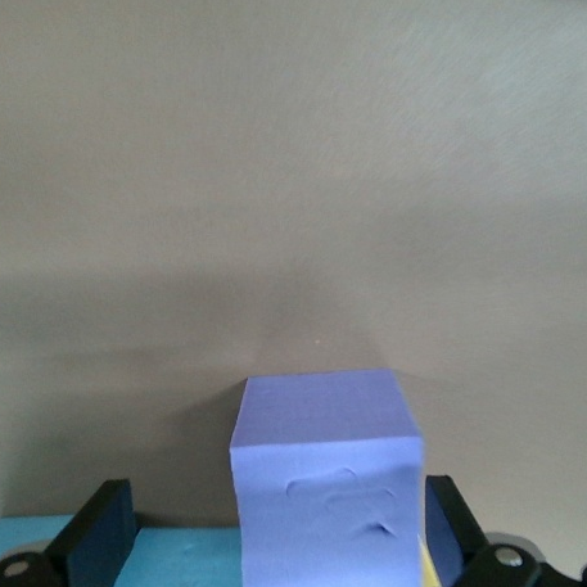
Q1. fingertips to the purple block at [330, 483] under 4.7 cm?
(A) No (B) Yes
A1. (B) Yes

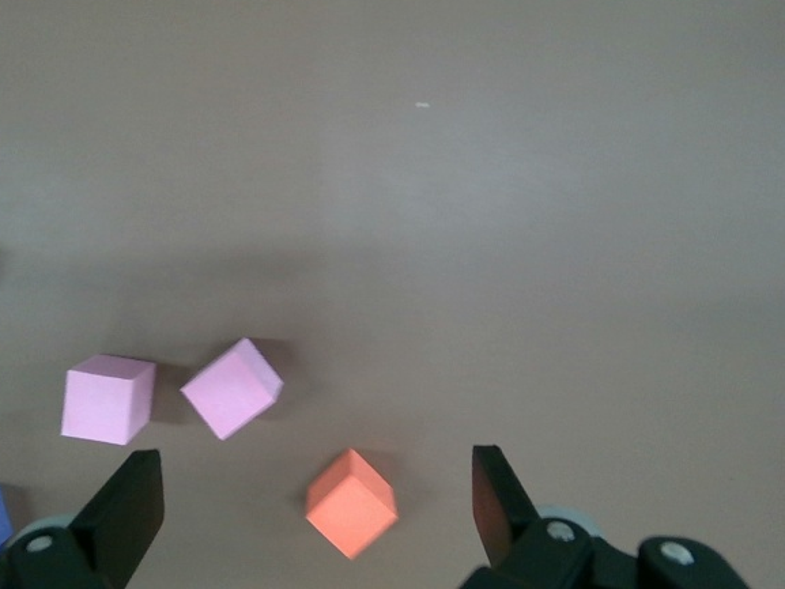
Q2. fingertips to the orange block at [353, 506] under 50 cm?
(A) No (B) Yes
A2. (B) Yes

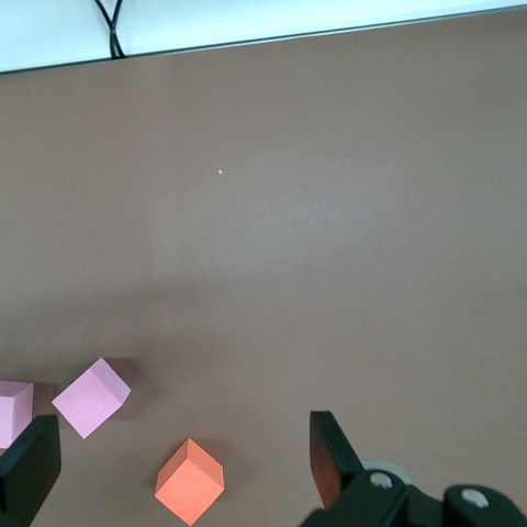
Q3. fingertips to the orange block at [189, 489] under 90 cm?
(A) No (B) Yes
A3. (B) Yes

